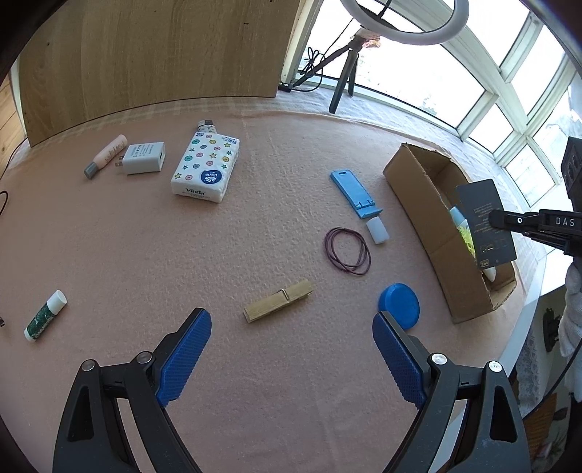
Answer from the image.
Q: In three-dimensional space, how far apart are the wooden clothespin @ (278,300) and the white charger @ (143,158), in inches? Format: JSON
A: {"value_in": 8.2}
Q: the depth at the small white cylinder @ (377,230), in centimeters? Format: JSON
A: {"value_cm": 24.4}
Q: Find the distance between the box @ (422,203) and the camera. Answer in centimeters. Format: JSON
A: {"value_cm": 25.6}
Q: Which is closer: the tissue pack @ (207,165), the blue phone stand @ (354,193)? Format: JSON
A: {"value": "tissue pack"}
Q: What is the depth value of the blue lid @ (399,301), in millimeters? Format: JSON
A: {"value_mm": 201}
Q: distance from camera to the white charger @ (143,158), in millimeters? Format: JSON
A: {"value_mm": 192}
